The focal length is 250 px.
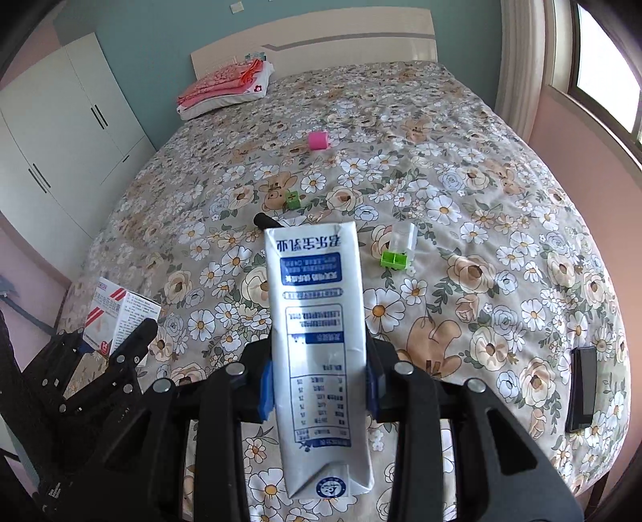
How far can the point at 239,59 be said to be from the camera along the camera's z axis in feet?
4.151

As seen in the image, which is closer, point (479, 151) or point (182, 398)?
point (182, 398)

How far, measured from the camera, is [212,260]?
1.680ft

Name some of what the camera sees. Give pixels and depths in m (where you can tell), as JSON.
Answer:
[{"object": "small green cube", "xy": [293, 200], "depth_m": 0.545}, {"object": "black cylinder", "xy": [263, 220], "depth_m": 0.513}, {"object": "pink roll", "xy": [319, 141], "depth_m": 0.666}, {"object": "medicine box", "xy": [116, 317], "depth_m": 0.126}, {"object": "green lid", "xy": [395, 257], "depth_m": 0.408}, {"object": "dark phone", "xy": [582, 388]}]

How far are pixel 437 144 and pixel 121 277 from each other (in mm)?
1037

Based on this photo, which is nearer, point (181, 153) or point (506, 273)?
point (506, 273)

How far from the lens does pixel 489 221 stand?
0.425 metres

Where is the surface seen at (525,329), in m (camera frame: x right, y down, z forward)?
(0.343, 0.110, 0.288)

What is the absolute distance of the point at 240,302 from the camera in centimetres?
43.5

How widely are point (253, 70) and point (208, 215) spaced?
3.904 feet

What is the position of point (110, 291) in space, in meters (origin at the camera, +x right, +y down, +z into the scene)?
(-0.154, 0.021, 0.134)

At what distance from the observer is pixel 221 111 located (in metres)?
1.254

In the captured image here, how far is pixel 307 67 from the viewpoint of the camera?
1.323 meters

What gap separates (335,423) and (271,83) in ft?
6.021

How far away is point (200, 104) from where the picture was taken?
1.213 m

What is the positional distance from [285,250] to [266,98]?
1.464 meters

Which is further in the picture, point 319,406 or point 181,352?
point 181,352

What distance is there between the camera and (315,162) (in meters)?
0.647
